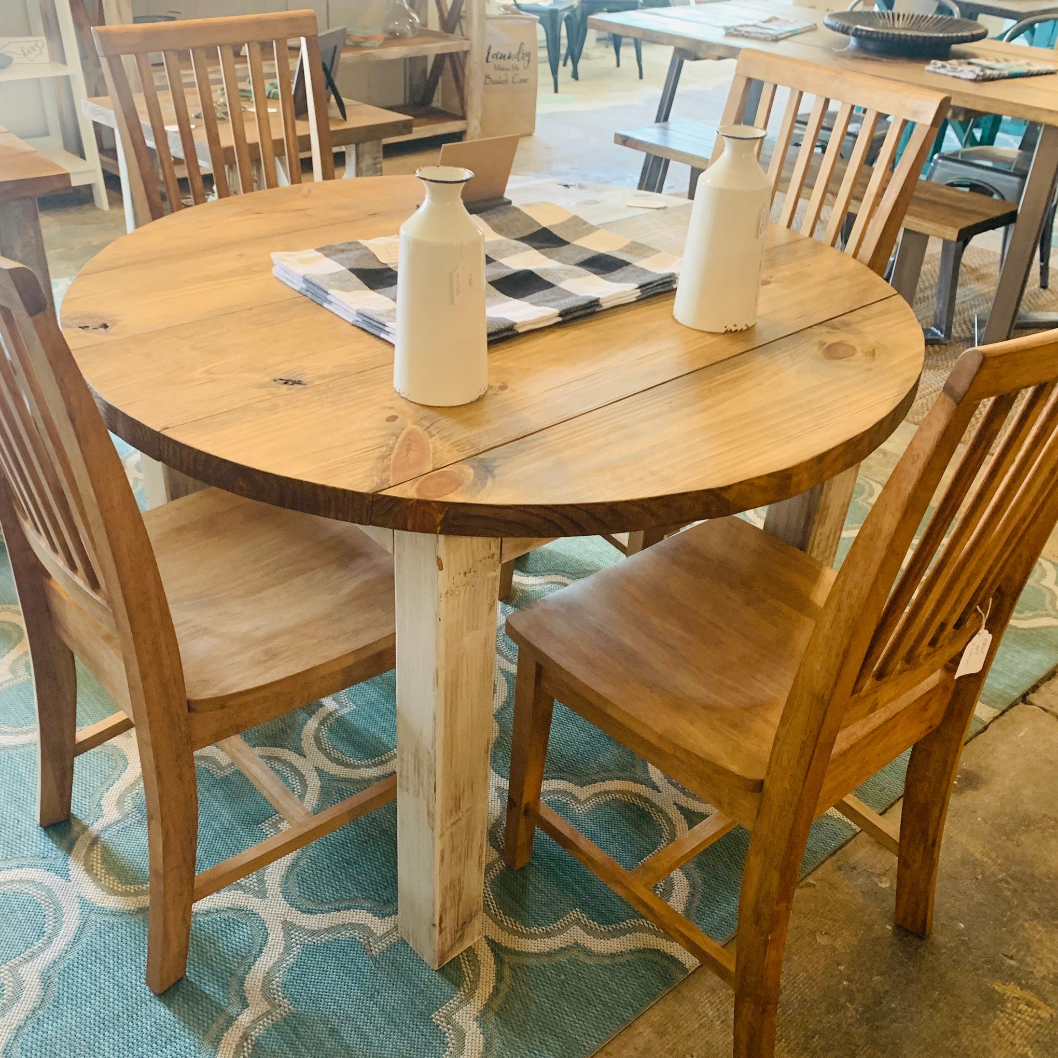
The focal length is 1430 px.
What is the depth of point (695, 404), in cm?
148.6
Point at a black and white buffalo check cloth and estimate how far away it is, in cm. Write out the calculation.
Pixel: (517, 271)
Endpoints: (277, 277), (676, 262)
Apparent size = √((676 - 277)² + (277 - 262)²) = 399 px
Physical size ≈ 48.6 cm
Depth = focal length · physical size / apparent size = 1430 · 48.6 / 399 = 174.2 cm
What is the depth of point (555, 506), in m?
1.31
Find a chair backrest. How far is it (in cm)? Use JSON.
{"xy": [965, 522], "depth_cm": 128.0}
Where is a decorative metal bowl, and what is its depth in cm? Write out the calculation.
Pixel: (905, 32)
Endpoints: (824, 23), (986, 36)
Apparent size = √((986 - 824)² + (36 - 23)²) = 163 px
Physical size ≈ 39.3 cm
Depth = focal length · physical size / apparent size = 1430 · 39.3 / 163 = 344.8 cm
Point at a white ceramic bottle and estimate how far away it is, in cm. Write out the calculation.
Pixel: (442, 297)
Endpoints: (439, 404), (442, 167)
Apparent size = √((442 - 439)² + (404 - 167)²) = 237 px
Physical size ≈ 22.9 cm
Depth = focal length · physical size / apparent size = 1430 · 22.9 / 237 = 138.2 cm
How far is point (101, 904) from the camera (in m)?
1.77
